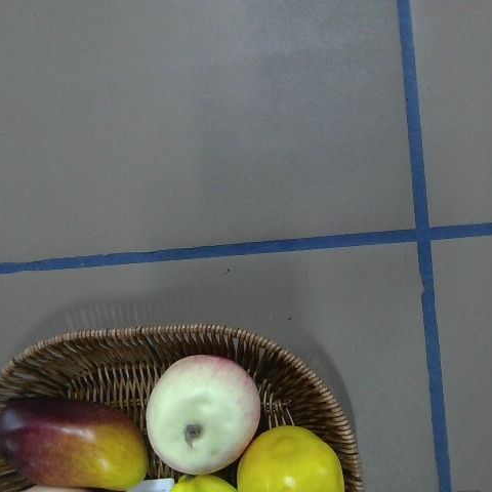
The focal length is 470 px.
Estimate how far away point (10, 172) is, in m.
0.429
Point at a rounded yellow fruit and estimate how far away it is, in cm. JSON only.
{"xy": [286, 460], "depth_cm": 31.1}
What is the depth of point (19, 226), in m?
0.426
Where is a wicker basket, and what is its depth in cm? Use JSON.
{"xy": [113, 368], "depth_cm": 39.5}
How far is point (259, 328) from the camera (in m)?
0.390
